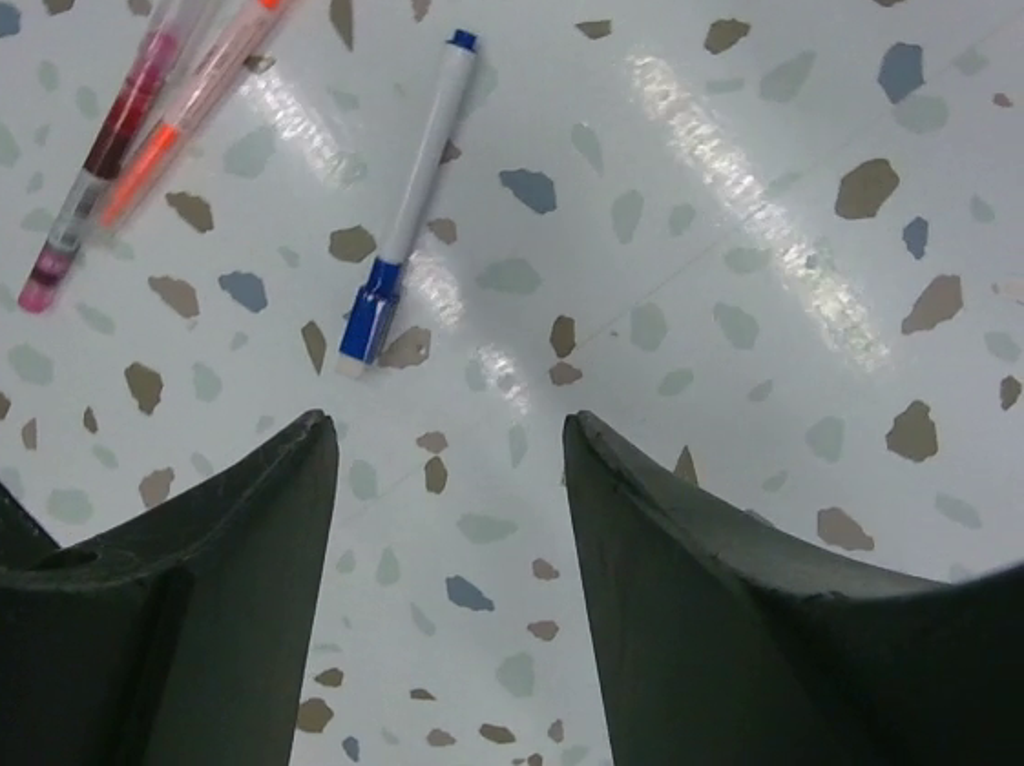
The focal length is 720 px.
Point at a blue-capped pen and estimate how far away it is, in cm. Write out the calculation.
Location: (415, 208)
Edge pixels: (352, 371), (466, 32)
Span in pixels = √((466 - 352)² + (371 - 32)²) = 358 px
Physical span ≈ 11.3 cm
Distance = focal length × physical span / span in pixels = 720 × 11.3 / 358 = 22.7 cm
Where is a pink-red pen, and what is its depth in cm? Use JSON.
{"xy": [112, 139], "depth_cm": 23.3}
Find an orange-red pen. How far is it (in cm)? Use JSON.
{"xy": [247, 28], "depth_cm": 21.9}
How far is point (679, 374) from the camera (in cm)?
22.9
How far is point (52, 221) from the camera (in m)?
0.25
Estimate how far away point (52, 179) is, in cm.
25.0
